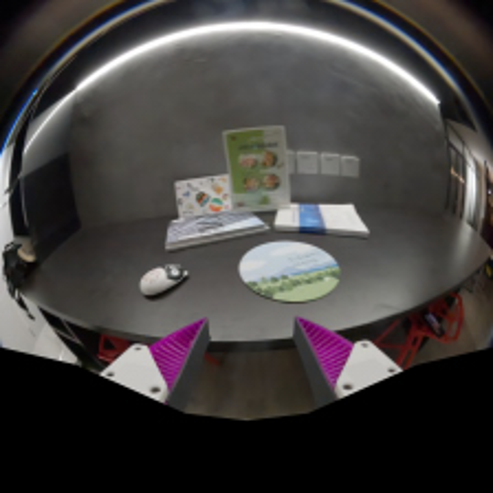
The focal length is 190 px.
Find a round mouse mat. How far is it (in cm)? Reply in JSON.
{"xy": [289, 271], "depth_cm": 38.7}
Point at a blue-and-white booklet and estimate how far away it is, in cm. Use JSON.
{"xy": [324, 218], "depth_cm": 59.4}
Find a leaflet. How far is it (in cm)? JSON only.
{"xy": [256, 166], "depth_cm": 64.1}
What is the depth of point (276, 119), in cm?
62.1
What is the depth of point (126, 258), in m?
0.481
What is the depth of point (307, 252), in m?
0.453
